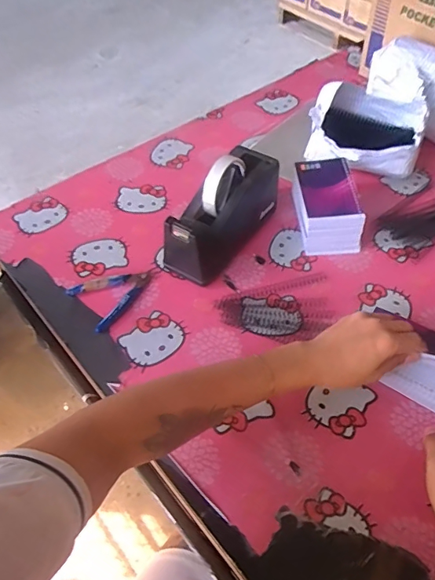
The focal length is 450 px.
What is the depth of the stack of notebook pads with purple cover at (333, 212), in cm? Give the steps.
Opposite edges: (330, 158), (330, 255)
Actual span across the line of sight ≈ 14.8 cm
Span in the image = 255 − 158 = 97 px
Distance = focal length × actual span ÷ span in the image = 450 × 14.8 ÷ 97 = 68.7 cm
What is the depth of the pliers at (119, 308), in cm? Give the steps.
Opposite edges: (65, 292), (150, 272)
Actual span across the line of sight ≈ 12.3 cm
Span in the image = √((150 − 65)² + (292 − 272)²) = 87 px
Distance = focal length × actual span ÷ span in the image = 450 × 12.3 ÷ 87 = 63.6 cm
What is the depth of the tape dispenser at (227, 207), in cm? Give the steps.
Opposite edges: (270, 156), (171, 272)
Actual span across the line of sight ≈ 21.9 cm
Span in the image = √((270 − 171)² + (272 − 156)²) = 153 px
Distance = focal length × actual span ÷ span in the image = 450 × 21.9 ÷ 153 = 64.4 cm
